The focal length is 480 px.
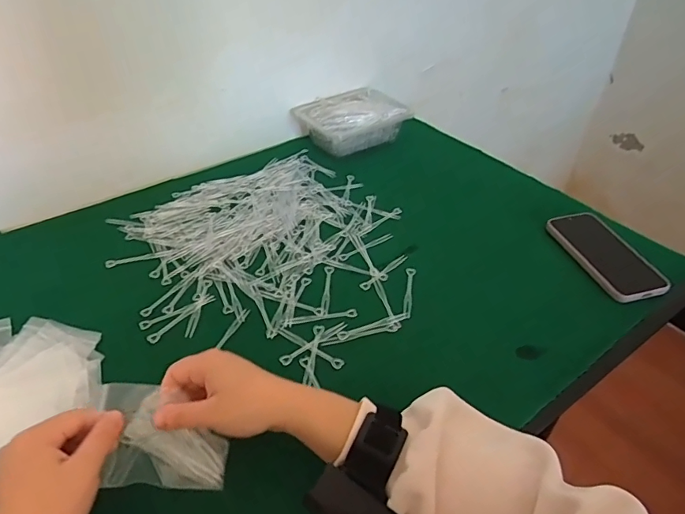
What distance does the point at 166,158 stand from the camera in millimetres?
877

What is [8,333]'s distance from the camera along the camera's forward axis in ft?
1.687

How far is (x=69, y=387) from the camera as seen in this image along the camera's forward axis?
45.3cm

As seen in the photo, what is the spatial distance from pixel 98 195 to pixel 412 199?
0.559m

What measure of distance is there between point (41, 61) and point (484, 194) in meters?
0.720

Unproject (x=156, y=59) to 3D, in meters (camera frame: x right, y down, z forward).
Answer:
(-0.312, -0.331, 0.824)

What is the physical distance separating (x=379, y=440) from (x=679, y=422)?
124.1 centimetres

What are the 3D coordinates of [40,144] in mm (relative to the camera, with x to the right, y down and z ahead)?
(-499, -186, 809)

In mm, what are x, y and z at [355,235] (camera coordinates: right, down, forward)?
(18, -29, 657)

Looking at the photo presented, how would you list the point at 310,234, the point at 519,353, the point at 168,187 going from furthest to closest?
the point at 168,187 → the point at 310,234 → the point at 519,353

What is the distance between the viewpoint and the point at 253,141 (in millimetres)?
874

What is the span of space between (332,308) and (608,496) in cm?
32.1

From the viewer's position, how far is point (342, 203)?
2.345 feet

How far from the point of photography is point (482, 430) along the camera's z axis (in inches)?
15.25

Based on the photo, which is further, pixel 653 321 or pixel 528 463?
pixel 653 321

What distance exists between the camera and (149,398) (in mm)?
401

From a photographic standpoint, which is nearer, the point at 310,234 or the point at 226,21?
the point at 310,234

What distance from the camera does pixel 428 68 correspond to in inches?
40.59

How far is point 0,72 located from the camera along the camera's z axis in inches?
30.00

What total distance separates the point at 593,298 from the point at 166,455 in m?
0.492

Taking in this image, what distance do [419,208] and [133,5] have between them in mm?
559

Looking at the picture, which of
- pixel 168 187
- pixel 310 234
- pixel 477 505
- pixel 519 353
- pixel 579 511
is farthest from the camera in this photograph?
pixel 168 187

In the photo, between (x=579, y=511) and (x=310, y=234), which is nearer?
(x=579, y=511)
